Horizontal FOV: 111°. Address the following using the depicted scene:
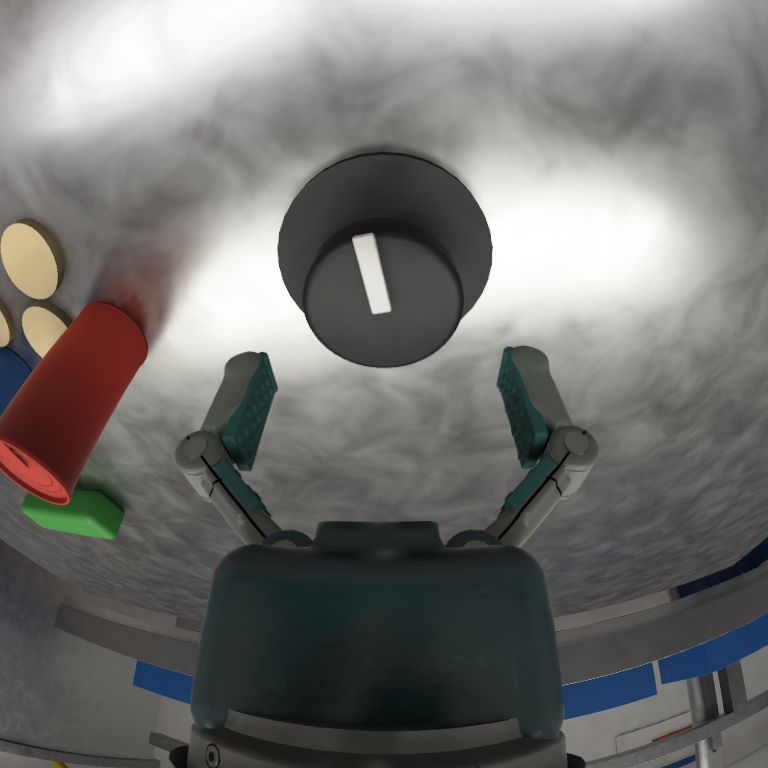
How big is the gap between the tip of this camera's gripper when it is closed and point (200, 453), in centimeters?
6.0

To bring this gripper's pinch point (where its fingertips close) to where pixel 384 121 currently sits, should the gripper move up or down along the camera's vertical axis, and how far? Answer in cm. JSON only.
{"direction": "up", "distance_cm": 11.1}

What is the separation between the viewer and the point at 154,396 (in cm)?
27.7

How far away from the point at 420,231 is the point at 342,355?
65 mm

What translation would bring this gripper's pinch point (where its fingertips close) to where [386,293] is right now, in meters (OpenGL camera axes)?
(0.001, 0.029, -0.030)

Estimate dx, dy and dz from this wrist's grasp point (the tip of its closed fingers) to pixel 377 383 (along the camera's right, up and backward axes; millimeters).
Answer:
(-5, -5, -142)

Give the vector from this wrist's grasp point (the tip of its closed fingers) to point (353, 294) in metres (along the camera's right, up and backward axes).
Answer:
(-0.013, 0.030, -0.034)

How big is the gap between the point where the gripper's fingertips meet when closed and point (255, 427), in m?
0.04

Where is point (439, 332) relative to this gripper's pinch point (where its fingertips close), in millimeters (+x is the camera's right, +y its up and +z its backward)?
(23, 16, -47)

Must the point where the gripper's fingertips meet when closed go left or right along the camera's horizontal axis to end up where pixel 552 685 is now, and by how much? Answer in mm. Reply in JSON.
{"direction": "right", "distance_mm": 23}

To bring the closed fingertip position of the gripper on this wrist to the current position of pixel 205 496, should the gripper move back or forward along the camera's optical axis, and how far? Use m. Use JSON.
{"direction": "back", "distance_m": 0.027}

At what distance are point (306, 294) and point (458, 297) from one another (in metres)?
0.06

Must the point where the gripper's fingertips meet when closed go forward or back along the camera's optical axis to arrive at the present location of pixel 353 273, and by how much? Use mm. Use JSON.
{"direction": "forward", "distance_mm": 28}

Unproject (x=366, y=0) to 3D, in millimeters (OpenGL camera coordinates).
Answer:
(-7, 159, -109)

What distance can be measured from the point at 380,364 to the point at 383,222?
0.06m

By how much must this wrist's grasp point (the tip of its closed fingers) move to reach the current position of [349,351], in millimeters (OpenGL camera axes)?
(-16, 9, -55)

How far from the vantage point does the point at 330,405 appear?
0.912 ft

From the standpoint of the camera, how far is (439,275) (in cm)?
14.8

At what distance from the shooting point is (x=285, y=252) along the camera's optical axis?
0.618ft

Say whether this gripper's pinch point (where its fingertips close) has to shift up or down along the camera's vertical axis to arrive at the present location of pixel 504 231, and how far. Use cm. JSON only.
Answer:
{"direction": "up", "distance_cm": 7.2}
